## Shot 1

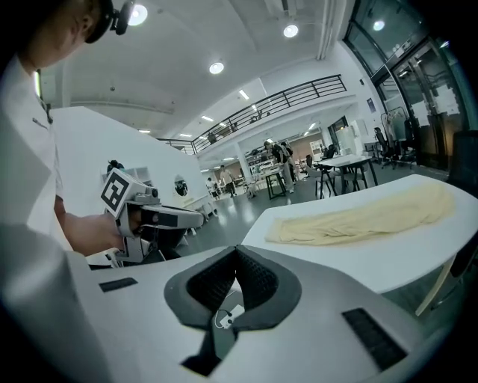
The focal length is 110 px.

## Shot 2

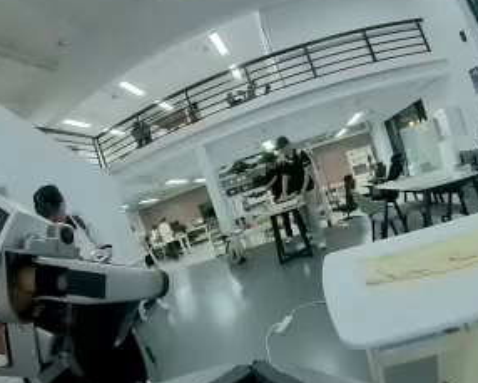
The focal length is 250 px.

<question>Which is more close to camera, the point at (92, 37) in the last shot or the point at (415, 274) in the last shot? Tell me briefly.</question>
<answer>the point at (415, 274) in the last shot</answer>
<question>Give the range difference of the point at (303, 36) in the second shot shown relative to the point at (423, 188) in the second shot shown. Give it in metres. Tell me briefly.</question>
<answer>About 3.48 m.</answer>
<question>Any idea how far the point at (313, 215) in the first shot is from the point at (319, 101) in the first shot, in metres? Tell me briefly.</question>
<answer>Close to 5.09 m.</answer>
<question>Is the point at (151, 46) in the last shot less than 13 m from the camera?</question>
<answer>yes</answer>
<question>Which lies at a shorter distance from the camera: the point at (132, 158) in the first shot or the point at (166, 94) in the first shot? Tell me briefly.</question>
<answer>The nearer one is the point at (132, 158) in the first shot.</answer>
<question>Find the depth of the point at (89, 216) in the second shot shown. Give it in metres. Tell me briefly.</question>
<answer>Approximately 2.98 m.</answer>
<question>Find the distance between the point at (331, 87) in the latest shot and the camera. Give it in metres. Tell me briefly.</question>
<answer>It's about 4.78 m away.</answer>
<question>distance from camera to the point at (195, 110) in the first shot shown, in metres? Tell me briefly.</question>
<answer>It's about 5.76 m away.</answer>
